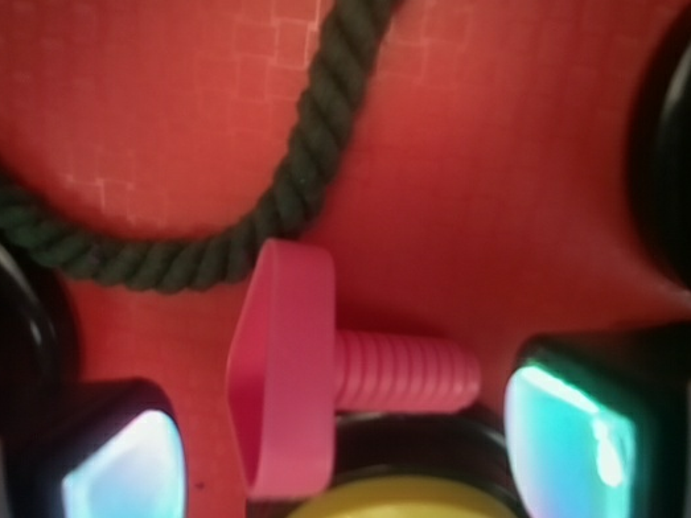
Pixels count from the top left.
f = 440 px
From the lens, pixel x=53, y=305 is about 10.8 cm away.
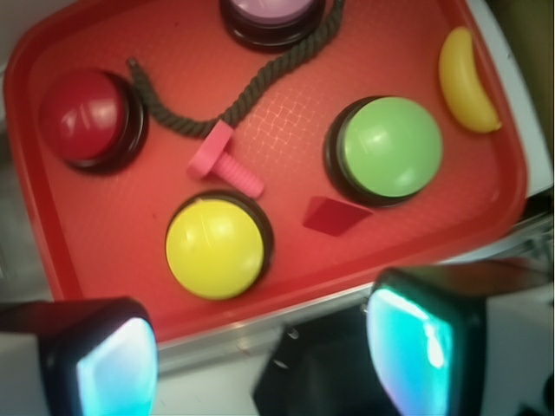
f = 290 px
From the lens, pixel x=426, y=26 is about 22.8 cm away.
